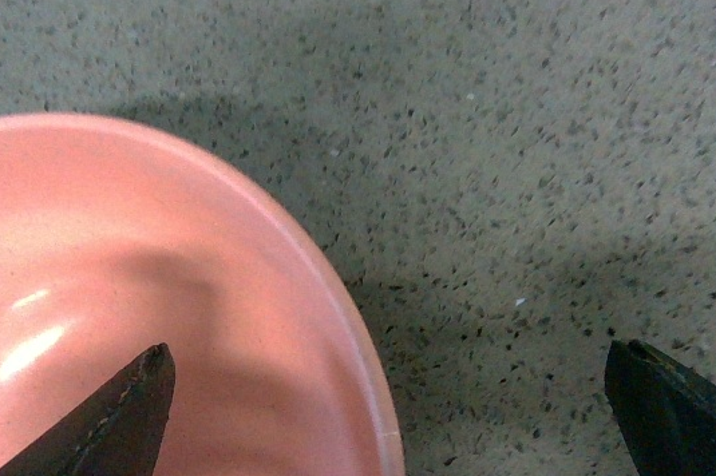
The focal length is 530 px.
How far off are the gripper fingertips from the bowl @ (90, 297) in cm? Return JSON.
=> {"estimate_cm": 8.3}
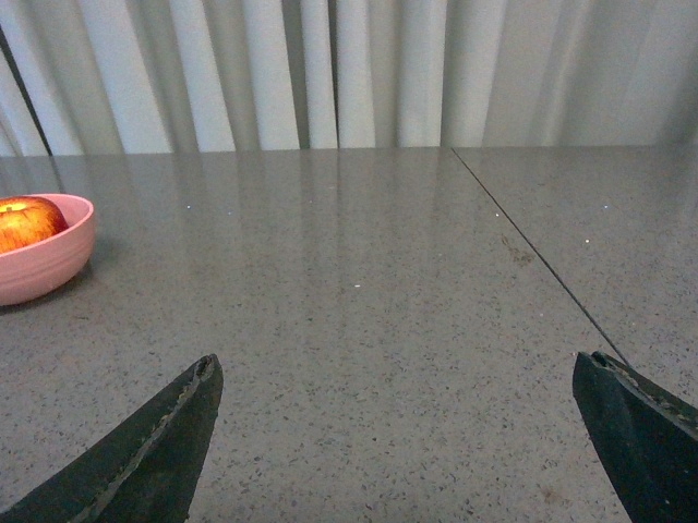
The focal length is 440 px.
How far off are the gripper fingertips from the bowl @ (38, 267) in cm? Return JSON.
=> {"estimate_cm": 31.8}
